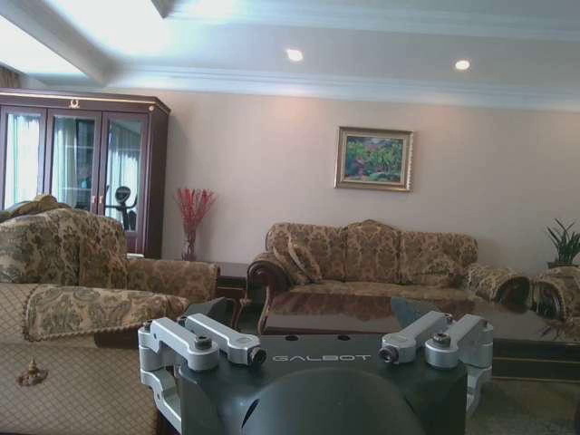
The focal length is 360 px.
Operator: So is the table @ (362,312) further from the camera than 4 m, would you say?
Robot: no
Operator: So is point (489,40) further from the camera than 2 m, would you say?
Robot: yes
Operator: So is point (488,298) further from the camera than 4 m, would you say?
Robot: no
